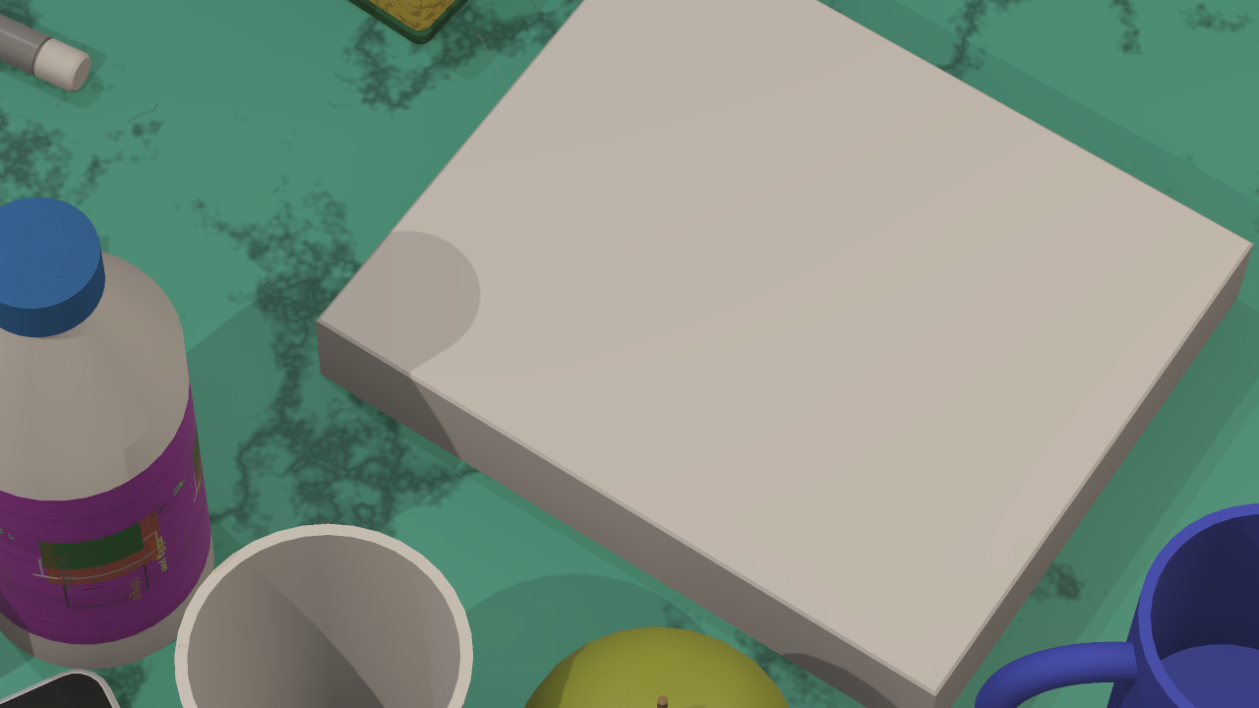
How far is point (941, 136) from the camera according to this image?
1.101 metres

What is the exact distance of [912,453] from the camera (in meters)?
1.052

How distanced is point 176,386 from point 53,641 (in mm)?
104

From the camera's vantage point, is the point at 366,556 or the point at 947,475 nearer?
the point at 366,556

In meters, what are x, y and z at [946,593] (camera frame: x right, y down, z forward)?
(0.081, 0.061, 1.032)

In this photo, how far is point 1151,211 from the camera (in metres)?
1.090

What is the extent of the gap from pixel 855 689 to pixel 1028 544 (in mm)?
58

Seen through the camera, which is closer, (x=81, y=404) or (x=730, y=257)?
(x=81, y=404)

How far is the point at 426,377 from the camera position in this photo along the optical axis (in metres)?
1.060

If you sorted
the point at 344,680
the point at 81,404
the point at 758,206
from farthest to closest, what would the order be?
the point at 758,206 → the point at 344,680 → the point at 81,404

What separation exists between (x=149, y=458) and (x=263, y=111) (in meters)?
0.190

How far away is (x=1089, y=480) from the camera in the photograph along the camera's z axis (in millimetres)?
1052

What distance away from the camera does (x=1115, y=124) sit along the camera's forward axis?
114.0cm

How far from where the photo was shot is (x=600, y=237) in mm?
1082

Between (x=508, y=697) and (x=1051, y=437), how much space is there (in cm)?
15.7

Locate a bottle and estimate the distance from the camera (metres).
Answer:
[92, 448], 0.954 metres

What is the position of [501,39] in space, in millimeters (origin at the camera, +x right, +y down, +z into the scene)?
(-36, -89, 1150)

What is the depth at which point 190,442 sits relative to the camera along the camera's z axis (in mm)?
994
